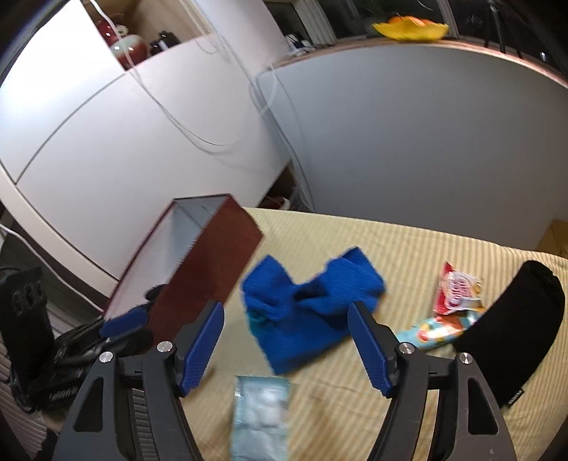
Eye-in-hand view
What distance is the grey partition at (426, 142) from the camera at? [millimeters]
The grey partition at (426, 142) sits about 426 mm away.
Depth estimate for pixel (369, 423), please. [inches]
It's 5.6 in away.
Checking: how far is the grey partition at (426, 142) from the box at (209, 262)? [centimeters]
Roughly 56.0 cm.
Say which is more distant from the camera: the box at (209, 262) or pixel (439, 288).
Farther: the box at (209, 262)
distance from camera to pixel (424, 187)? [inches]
I'd estimate 21.2 in.
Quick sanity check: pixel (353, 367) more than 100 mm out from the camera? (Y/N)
Y
